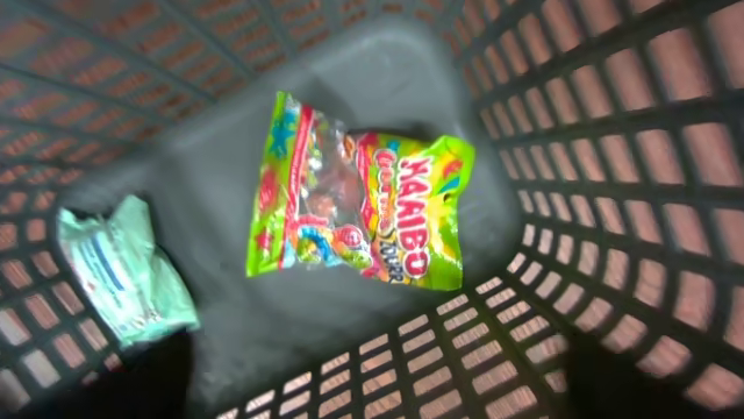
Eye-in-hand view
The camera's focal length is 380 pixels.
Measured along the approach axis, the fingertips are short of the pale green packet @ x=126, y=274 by 16.2 cm.
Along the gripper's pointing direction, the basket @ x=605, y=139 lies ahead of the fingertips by 10.7 cm.
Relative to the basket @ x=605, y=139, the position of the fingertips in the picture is lower.
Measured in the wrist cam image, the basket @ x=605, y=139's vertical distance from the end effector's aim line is 2.4 cm up.
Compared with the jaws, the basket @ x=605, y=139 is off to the right.
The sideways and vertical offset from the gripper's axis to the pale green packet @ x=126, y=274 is 18.6 cm left and 9.5 cm down.
